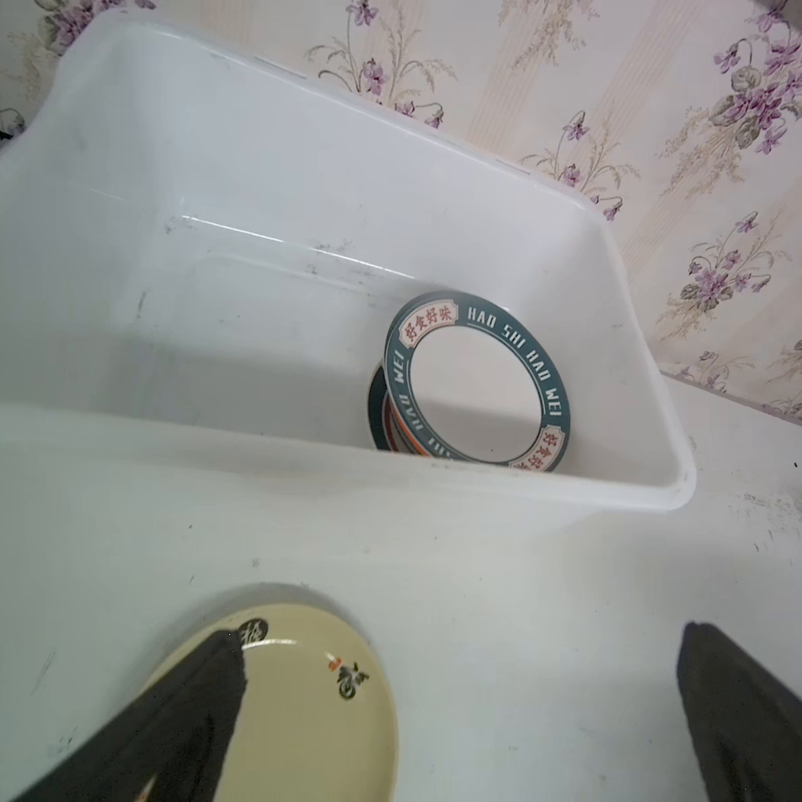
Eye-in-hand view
Which way must you shift to be aligned with the small beige plate at x=315, y=733: left or right? Left.
From where this photo was taken, how far away is the small beige plate at x=315, y=733 in millimeters? A rough figure will do. 270 mm.
